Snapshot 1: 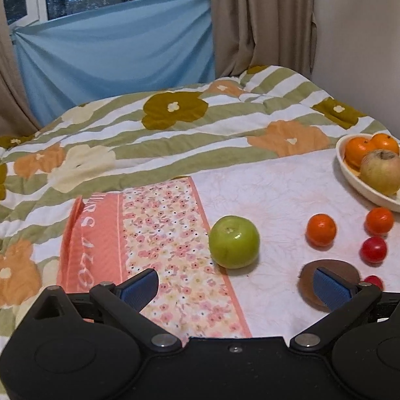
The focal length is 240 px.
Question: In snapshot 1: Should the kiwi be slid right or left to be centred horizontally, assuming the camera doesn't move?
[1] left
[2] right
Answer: [1]

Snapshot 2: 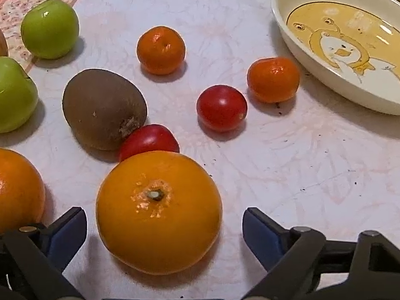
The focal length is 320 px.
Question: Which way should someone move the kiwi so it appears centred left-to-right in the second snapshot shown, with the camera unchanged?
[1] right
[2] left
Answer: [1]

